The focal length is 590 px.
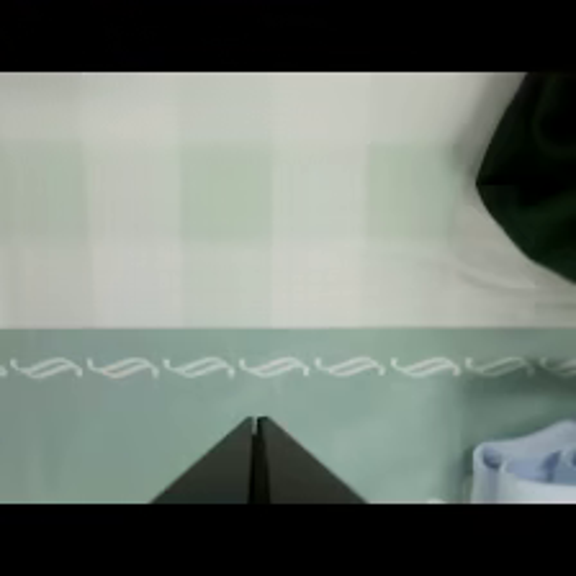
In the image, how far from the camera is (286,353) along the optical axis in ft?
0.914

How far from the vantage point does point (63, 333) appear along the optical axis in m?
0.274

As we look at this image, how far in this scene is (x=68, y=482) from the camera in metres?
0.295

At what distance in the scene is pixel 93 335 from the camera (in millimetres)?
275

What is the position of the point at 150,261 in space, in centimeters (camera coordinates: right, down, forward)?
(-4.5, -2.7, 26.5)

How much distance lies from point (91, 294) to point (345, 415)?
13.4 cm

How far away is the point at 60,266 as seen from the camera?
0.265 m

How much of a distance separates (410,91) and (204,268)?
115mm

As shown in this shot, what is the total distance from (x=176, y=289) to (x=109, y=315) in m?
0.033

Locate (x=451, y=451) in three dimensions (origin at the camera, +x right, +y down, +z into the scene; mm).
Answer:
(100, 65, 292)

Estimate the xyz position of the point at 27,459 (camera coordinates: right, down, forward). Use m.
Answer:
(-0.110, 0.069, 0.291)

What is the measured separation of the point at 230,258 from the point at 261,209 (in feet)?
0.085

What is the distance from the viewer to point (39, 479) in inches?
11.57

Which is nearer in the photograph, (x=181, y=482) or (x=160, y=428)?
(x=181, y=482)

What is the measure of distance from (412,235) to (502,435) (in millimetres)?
110

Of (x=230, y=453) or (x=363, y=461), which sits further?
(x=363, y=461)

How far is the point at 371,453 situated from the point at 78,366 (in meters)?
0.149

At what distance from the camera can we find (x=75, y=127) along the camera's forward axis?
0.249 m

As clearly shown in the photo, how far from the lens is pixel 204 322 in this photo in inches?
10.77

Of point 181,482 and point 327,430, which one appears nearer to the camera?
point 181,482

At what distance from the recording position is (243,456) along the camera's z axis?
0.159 m
